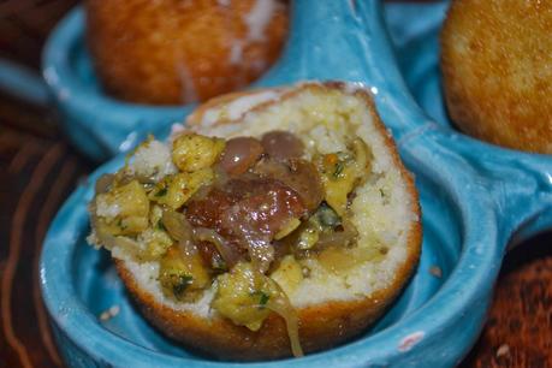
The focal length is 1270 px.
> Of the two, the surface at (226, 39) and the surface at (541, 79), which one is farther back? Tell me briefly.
That's the surface at (226, 39).
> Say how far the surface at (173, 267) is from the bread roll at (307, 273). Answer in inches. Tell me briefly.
That's roughly 1.1 inches.
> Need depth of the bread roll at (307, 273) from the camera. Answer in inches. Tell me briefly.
The camera is 10.5 inches from the bread roll at (307, 273).
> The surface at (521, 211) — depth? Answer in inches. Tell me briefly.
Depth: 10.9 inches.
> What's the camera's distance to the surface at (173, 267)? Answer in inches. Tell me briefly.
It's about 10.4 inches away.
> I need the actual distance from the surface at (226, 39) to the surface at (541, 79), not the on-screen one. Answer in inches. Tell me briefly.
Straight line: 3.6 inches.
